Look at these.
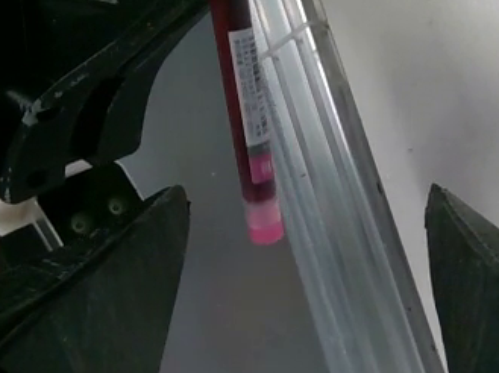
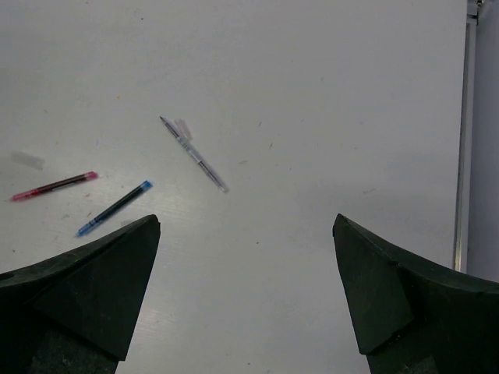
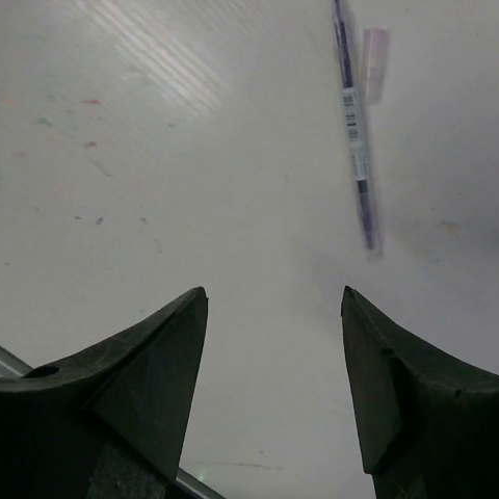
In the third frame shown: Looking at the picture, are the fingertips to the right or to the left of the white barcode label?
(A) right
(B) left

(B) left

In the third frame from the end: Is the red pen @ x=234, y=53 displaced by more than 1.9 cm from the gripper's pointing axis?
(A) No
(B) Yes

(B) Yes

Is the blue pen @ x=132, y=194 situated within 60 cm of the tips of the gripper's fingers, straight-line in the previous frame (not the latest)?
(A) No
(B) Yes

(B) Yes

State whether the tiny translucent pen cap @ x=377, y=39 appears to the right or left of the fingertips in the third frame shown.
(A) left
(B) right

(B) right

